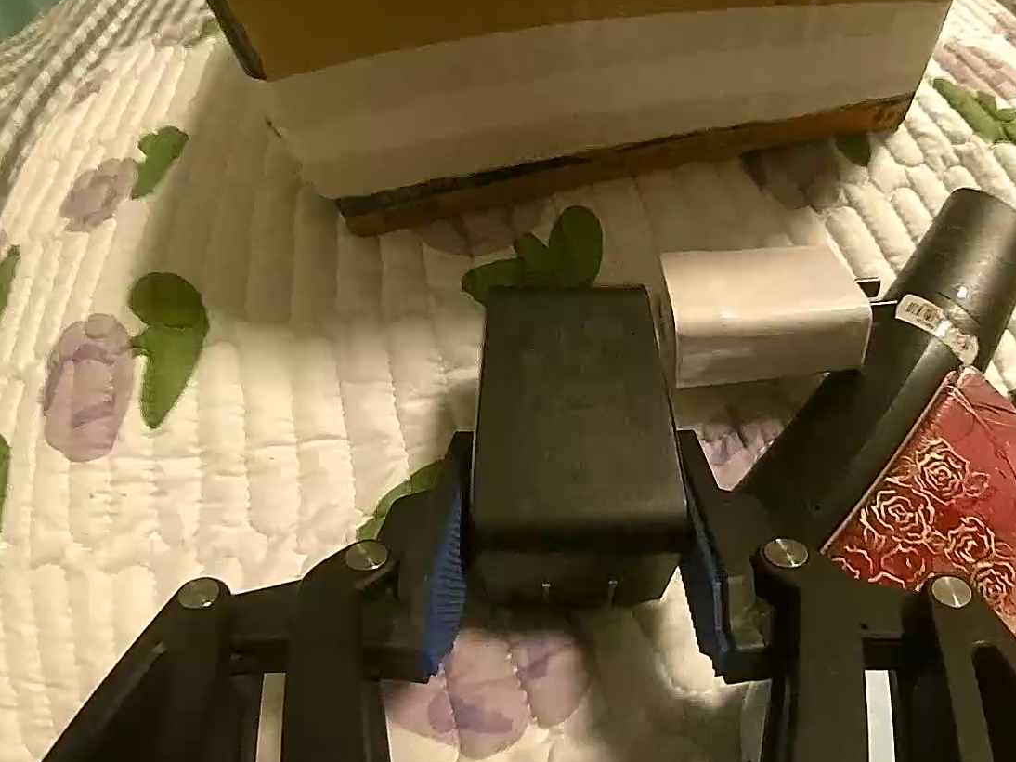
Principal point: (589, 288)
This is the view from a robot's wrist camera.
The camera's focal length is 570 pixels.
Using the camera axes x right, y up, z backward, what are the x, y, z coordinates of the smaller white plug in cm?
[4.7, -0.2, -13.3]
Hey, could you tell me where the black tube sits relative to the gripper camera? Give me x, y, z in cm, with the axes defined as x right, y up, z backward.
[10.1, -1.4, -13.2]
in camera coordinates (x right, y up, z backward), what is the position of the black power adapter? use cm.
[0.1, -2.0, -10.4]
